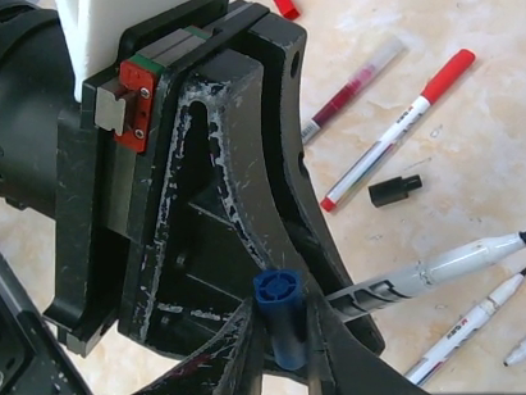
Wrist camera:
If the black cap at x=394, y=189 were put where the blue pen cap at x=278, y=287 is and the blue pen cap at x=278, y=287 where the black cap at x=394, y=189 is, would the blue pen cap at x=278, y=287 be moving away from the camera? Yes
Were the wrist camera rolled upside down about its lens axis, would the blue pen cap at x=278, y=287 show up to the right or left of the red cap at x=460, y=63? Right
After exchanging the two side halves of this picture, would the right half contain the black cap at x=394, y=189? No
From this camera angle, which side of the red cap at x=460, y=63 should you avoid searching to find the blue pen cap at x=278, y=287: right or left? Right
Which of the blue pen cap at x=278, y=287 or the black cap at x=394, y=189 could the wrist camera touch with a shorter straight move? The blue pen cap
